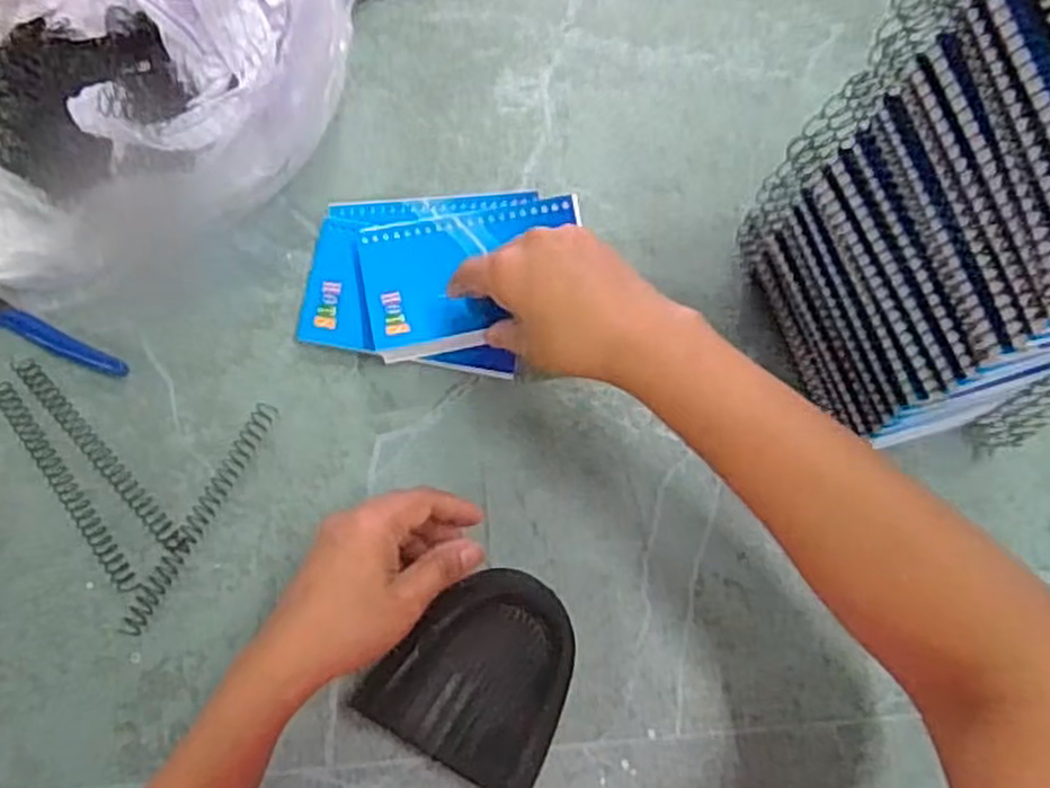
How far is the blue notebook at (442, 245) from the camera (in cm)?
49.1
